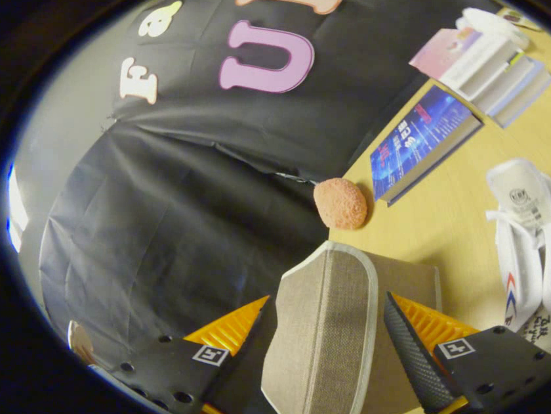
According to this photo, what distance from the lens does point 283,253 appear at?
0.73 meters

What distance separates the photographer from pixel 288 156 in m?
0.85

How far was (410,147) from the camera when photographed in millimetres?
328

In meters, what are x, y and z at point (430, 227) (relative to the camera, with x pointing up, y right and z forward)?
(-0.034, 0.234, 0.265)

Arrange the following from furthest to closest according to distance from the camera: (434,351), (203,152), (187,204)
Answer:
(203,152)
(187,204)
(434,351)

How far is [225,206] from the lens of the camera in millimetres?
799

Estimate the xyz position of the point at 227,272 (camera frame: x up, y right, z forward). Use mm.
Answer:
(-239, -168, 671)

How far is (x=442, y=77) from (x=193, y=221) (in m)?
0.81

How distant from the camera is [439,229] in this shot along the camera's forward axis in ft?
0.80

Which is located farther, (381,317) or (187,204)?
(187,204)

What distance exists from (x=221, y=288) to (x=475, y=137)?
30.51 inches

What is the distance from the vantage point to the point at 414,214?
0.31m

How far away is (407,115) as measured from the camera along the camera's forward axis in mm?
370

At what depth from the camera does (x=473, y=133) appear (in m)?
0.21

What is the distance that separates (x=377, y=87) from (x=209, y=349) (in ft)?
2.37

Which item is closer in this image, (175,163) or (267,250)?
(267,250)

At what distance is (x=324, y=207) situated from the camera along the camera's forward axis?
0.52m

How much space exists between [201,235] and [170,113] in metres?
0.62

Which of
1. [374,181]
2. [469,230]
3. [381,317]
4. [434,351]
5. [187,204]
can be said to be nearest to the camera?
[434,351]

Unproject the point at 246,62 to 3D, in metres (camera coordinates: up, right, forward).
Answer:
(0.516, -0.130, 0.533)

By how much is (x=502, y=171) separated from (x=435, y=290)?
0.652 feet

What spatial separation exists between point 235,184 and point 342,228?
19.96 inches

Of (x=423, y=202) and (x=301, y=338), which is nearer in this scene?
(x=301, y=338)
